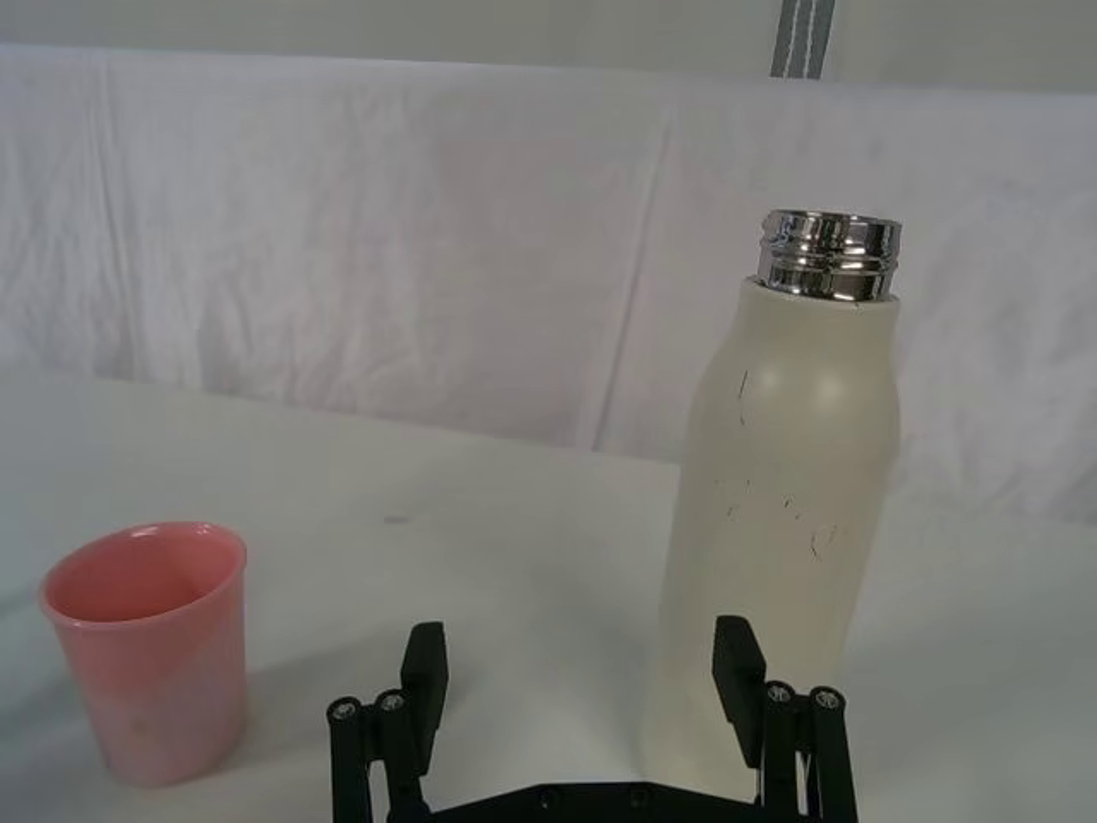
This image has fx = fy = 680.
Query: I need the length of the cup lid at pixel (151, 643).
Result: approximately 10.1 centimeters
Query: distance from the thermos at pixel (780, 516) to the cup lid at pixel (151, 643)?
Result: approximately 21.4 centimeters
